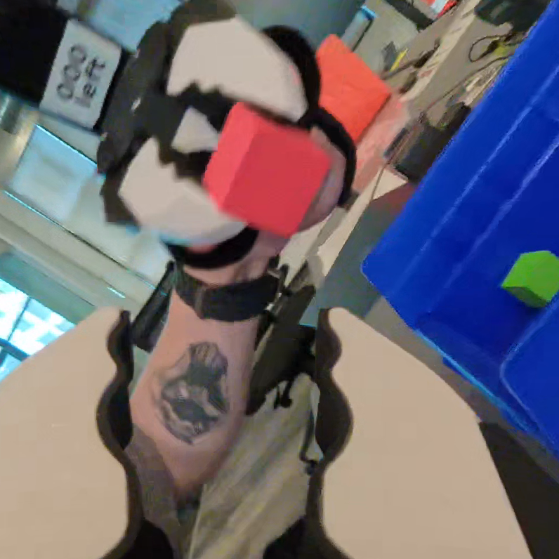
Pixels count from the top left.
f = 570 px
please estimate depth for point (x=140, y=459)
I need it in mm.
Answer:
439mm
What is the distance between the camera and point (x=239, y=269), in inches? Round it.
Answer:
14in
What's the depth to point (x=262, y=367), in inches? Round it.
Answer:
85in
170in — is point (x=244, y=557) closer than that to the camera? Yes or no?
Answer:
yes
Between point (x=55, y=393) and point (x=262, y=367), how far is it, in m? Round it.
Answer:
2.08m
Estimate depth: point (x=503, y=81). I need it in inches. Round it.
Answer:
14in
